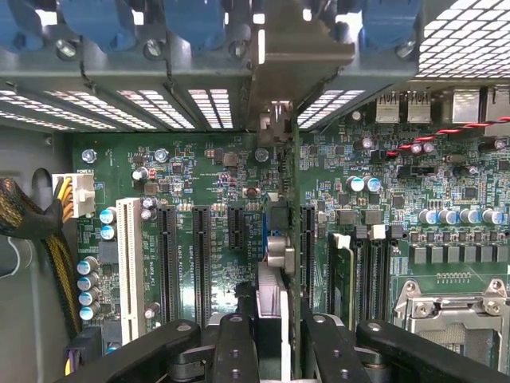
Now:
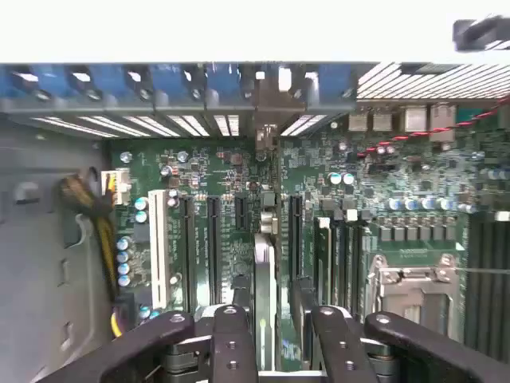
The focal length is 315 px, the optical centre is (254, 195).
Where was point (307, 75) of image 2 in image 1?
[338, 18]
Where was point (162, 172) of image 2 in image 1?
[135, 176]
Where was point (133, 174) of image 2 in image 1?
[98, 177]
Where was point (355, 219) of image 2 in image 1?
[383, 236]
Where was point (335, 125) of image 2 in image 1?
[357, 116]
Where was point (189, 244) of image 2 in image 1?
[169, 267]
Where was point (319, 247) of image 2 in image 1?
[335, 272]
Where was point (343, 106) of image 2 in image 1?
[396, 72]
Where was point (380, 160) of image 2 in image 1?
[413, 161]
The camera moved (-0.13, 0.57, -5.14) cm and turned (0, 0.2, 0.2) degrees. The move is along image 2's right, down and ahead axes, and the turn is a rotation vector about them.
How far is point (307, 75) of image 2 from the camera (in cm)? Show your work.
Same point in image 1: (338, 18)
Lens distortion: small
Without the rotation = (338, 18) rotated by (0, -0.2, -0.2) degrees = (336, 18)
Parallax in y = 18 - 75 = -57 px
Pixels from centre = 18 - 195 = -177 px
Depth = (focal length * move down - pixels from centre * move ahead) / parallax = (315 * 0.57 - (-177) * (-5.14)) / (-57) = (179.55 - 909.78) / (-57) = -730.23 / (-57) = 12.8 cm
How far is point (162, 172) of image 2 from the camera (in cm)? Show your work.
Same point in image 1: (135, 176)
Lens distortion: small
Without the rotation = (135, 176) rotated by (0, -0.2, -0.2) degrees = (134, 176)
Parallax in x = 134 - 162 = -28 px
Pixels from centre = 134 - 254 = -120 px
Depth = (focal length * move right - pixels from centre * move ahead) / parallax = (315 * (-0.13) - (-120) * (-5.14)) / (-28) = (-40.95 - 616.8) / (-28) = -657.75 / (-28) = 23.5 cm
